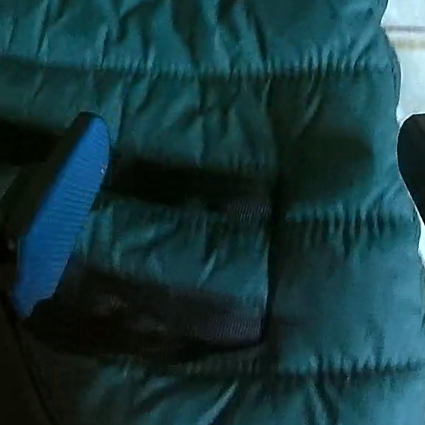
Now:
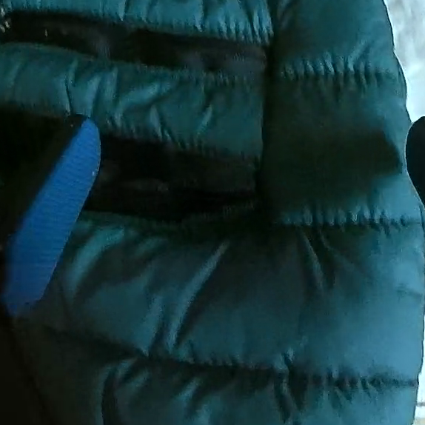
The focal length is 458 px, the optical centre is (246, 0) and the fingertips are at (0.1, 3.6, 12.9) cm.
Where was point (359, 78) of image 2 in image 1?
[371, 227]
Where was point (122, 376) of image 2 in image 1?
out of view
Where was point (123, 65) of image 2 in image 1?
[118, 200]
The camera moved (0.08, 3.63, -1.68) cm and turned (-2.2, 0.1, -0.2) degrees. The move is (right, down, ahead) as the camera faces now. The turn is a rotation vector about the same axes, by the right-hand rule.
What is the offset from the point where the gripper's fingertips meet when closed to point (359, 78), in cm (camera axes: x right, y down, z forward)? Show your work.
Same point in image 1: (371, 227)
Lens distortion: too large to triangulate
Depth by eye ~ 13.6 cm
Right of the camera ~ 3.5 cm
Down from the camera ~ 2.4 cm
From the fingertips = (right, down, depth) - fingertips = (3.5, 2.4, 13.6) - (0.1, 3.6, 12.9) = (3.4, -1.2, 0.7) cm
Between the fingers? maybe
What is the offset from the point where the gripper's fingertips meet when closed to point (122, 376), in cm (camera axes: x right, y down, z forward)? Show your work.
Same point in image 1: out of view, so can't triangulate
Depth by eye ~ 9.0 cm
Right of the camera ~ -3.4 cm
Down from the camera ~ 10.3 cm
From the fingertips = (right, down, depth) - fingertips = (-3.4, 10.3, 9.0) - (0.1, 3.6, 12.9) = (-3.5, 6.7, -3.9) cm
Between the fingers? no
